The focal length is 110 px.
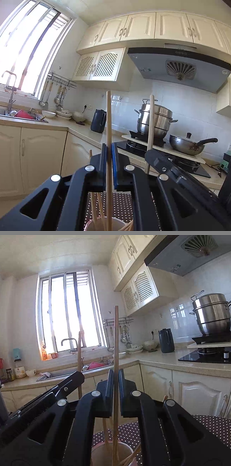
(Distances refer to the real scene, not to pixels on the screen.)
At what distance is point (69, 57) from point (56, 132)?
40.55 inches

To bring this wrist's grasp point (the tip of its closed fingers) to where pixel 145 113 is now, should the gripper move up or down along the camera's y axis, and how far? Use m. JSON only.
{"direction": "up", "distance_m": 0.052}

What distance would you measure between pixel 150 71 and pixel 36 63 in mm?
1252

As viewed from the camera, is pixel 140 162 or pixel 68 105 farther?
pixel 68 105

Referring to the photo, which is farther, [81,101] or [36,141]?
[81,101]

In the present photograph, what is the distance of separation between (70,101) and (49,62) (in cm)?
62.1

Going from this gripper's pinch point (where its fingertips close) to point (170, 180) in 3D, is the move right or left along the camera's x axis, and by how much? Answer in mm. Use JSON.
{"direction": "right", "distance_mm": 49}

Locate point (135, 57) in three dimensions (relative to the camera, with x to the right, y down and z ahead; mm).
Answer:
(172, -475, 791)

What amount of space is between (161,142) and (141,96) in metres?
0.570

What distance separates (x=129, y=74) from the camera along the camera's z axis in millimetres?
1151

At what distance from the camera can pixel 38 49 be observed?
0.869 m

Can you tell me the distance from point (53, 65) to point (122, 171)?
4.573ft

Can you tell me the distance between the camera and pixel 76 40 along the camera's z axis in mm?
1208

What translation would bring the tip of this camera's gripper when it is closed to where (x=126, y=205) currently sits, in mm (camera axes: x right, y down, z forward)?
(52, 260, 144)

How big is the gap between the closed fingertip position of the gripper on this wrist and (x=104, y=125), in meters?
0.939

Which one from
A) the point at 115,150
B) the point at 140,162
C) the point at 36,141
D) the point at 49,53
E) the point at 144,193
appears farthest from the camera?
the point at 49,53

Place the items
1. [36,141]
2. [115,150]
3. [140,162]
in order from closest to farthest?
[115,150]
[140,162]
[36,141]

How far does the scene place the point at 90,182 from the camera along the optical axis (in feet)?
0.213

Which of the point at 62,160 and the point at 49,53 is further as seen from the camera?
the point at 49,53

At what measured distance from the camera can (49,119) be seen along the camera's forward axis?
905mm

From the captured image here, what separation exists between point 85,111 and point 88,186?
1.447 meters

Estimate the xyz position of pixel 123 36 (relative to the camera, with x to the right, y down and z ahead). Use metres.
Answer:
(0.096, -0.802, 0.900)

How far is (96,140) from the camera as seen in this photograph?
2.358 ft

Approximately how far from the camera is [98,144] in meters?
0.690

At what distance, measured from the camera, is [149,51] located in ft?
2.253

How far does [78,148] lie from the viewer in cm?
78.3

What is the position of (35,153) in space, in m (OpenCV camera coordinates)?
(-0.587, 0.283, 0.616)
